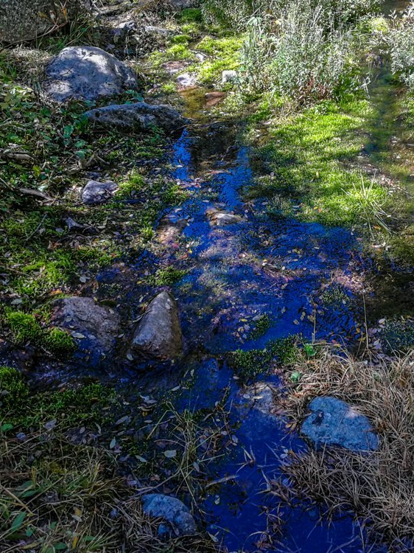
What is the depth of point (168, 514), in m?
3.020
